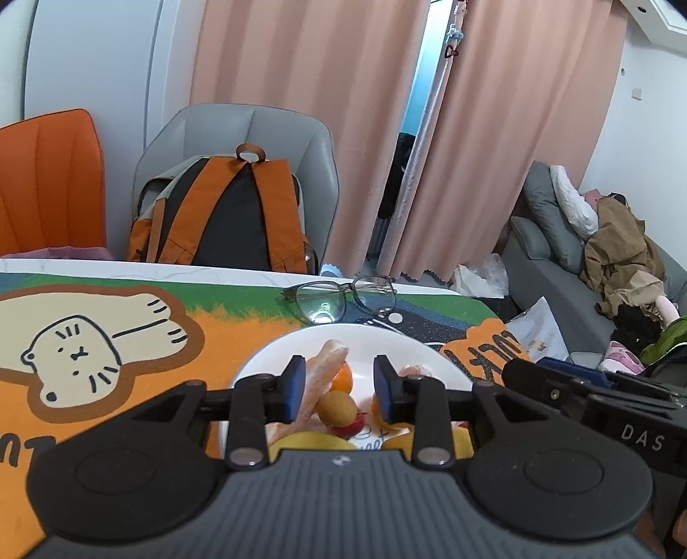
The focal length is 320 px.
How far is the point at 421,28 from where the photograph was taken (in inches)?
40.02

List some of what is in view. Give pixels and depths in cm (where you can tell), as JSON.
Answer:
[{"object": "white plate", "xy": [258, 366]}, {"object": "brown fruit", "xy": [337, 409], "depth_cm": 20.8}]

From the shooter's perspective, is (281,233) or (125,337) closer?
(125,337)

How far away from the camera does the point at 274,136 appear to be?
0.647m

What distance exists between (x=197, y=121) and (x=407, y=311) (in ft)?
2.035

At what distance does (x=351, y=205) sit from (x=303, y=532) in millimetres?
1508

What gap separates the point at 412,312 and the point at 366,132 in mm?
1155

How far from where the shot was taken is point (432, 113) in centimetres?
124.6

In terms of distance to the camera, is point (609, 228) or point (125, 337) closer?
point (125, 337)

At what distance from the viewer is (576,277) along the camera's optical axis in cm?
151.6

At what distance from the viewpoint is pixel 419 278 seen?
1.862 m

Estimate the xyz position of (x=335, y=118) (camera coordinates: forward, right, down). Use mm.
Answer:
(1229, -20, -715)

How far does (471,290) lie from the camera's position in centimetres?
176.2

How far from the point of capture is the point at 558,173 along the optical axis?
1594 millimetres

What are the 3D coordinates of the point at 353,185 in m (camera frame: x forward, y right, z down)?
(1.431, 0.060, -0.468)

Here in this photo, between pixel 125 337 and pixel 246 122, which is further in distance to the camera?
pixel 246 122

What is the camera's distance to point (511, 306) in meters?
1.648

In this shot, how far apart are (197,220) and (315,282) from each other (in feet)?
1.023
